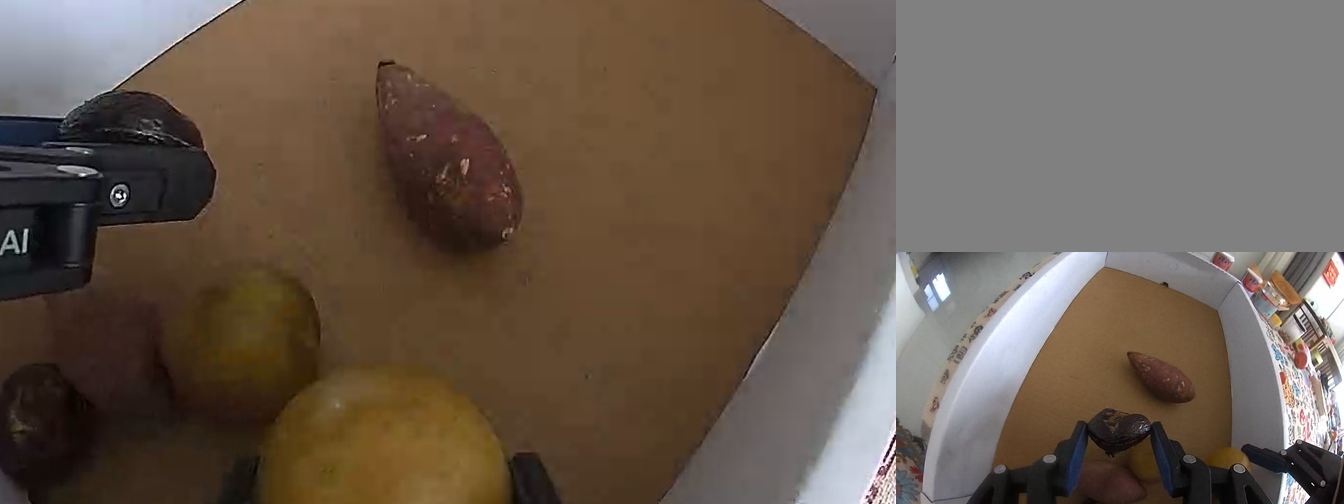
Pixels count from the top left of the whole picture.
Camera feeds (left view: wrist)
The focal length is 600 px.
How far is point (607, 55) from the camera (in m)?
0.253
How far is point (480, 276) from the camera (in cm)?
21.0
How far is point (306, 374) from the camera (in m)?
0.172
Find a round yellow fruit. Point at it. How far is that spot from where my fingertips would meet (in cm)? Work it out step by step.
Where the fingertips would meet: at (388, 481), depth ≈ 12.9 cm
Round yellow fruit: at (383, 495), depth ≈ 9.1 cm
Ahead = object depth − fingertip depth = 9.1 − 12.9 = -3.8 cm
Right of the fingertips ≈ -0.1 cm
Down from the fingertips ≈ -0.9 cm
Distance = √(ahead² + right² + down²) = √((-3.8)² + (-0.1)² + (-0.9)²) = 3.9 cm
